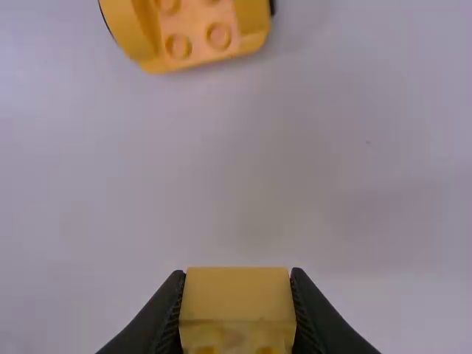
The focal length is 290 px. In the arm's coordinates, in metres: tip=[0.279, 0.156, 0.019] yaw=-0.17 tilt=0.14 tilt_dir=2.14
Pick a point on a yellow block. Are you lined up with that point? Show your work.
Yellow block: at (236, 299)
Spot straight below the gripper: (239, 286)
Error right in the image ≈ 0.000 m
Error up in the image ≈ 0.006 m, after correcting for the viewing angle (in raw pixels, the point is below the landing spot)
Image right, in the arm's axes = (cos(yaw), sin(yaw)) = (cos(-0.17), sin(-0.17)) = (0.986, -0.169)
Image up, in the arm's axes = (-sin(yaw), cos(yaw)) = (0.169, 0.986)
Move = error right × image right + error up × image up = 0.000 × (0.986, -0.169) + 0.006 × (0.169, 0.986) = (0.001, 0.006) m
Target = tip + move = (0.279, 0.156) + (0.001, 0.006) = (0.280, 0.162) m
Length of the move = √(0.001² + 0.006²) = 0.006 m
Lined up (within 0.02 m)? 0.006 < 0.02, so yes
